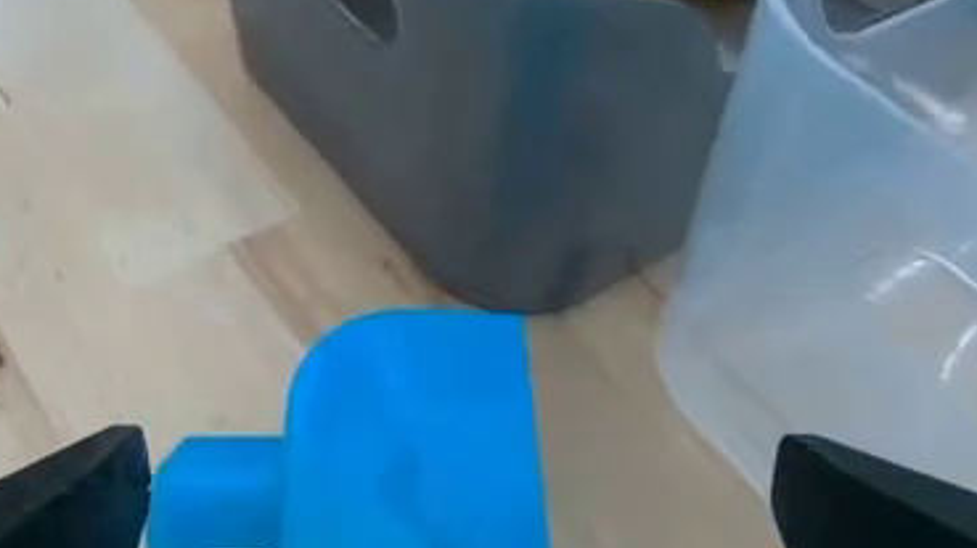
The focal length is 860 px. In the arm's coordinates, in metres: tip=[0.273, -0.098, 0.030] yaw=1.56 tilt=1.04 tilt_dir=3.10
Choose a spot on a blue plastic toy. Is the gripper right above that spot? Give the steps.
Blue plastic toy: pixel (358, 528)
Spot straight below the gripper: (454, 518)
Offset right in the picture ≈ -0.014 m
Offset up in the picture ≈ -0.001 m
Picture right, in the arm's axes = (cos(yaw), sin(yaw)) = (cos(1.56), sin(1.56)) = (0.011, 1.000)
Picture up, in the arm's axes = (-sin(yaw), cos(yaw)) = (-1.000, 0.011)
Move = offset right × picture right + offset up × picture up = -0.014 × (0.011, 1.000) + (-0.001) × (-1.000, 0.011) = (0.001, -0.014) m
Target = tip + move = (0.273, -0.098) + (0.001, -0.014) = (0.274, -0.112) m
Length of the move = √(0.001² + (-0.014)²) = 0.014 m
Lined up (within 0.02 m)? 0.014 < 0.02, so yes
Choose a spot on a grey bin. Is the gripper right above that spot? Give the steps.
Grey bin: pixel (485, 59)
Spot straight below the gripper: (454, 518)
Offset right in the picture ≈ 0.003 m
Offset up in the picture ≈ 0.059 m
Picture right, in the arm's axes = (cos(yaw), sin(yaw)) = (cos(1.56), sin(1.56)) = (0.011, 1.000)
Picture up, in the arm's axes = (-sin(yaw), cos(yaw)) = (-1.000, 0.011)
Move = offset right × picture right + offset up × picture up = 0.003 × (0.011, 1.000) + 0.059 × (-1.000, 0.011) = (-0.059, 0.004) m
Target = tip + move = (0.273, -0.098) + (-0.059, 0.004) = (0.214, -0.094) m
Length of the move = √((-0.059)² + 0.004²) = 0.059 m
Lined up (within 0.02 m)? 0.059 ≥ 0.02, so no
